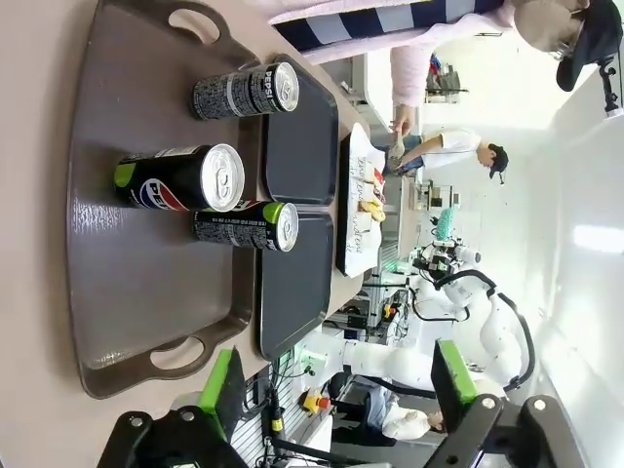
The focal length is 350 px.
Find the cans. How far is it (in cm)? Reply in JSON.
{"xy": [184, 179], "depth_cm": 26.9}
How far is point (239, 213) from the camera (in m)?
0.381
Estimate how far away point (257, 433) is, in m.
0.900
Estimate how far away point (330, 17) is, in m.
0.610
